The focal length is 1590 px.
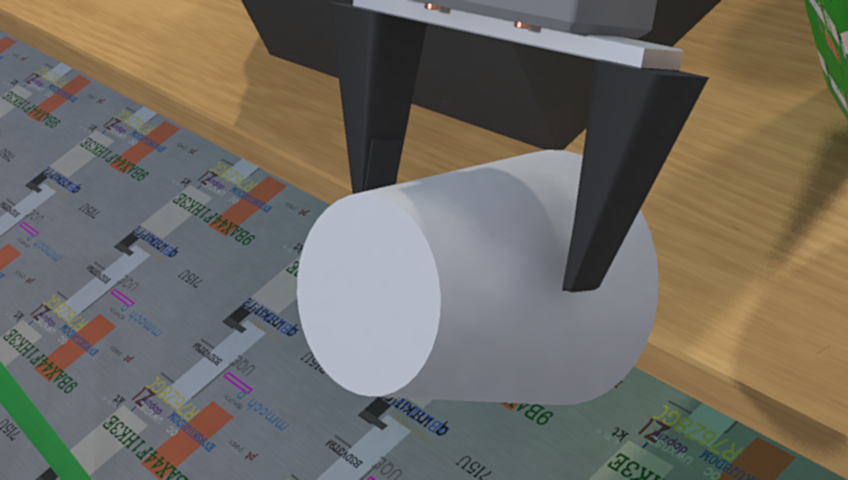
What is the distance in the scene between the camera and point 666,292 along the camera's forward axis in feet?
2.305

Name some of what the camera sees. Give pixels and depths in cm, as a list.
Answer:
- cup (472, 289): 42.7 cm

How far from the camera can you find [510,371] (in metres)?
0.449

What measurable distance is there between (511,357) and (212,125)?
1.835ft

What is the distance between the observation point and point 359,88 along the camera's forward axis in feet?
1.581

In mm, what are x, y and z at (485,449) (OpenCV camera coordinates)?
(67, 227, 1723)

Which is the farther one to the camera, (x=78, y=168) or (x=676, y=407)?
(x=78, y=168)

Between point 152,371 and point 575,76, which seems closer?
point 575,76

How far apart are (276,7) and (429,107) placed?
0.125 m

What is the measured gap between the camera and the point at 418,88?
2.862ft

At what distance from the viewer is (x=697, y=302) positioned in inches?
27.19

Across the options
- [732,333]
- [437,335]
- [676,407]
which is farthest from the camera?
[676,407]

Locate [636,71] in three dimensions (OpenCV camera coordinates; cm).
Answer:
(5.5, -4.3, 41.0)

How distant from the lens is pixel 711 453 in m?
1.602

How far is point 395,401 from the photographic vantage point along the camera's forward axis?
183.3cm

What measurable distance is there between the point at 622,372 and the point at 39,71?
246.9 centimetres

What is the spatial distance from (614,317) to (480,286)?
5.3 centimetres

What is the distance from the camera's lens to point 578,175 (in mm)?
475
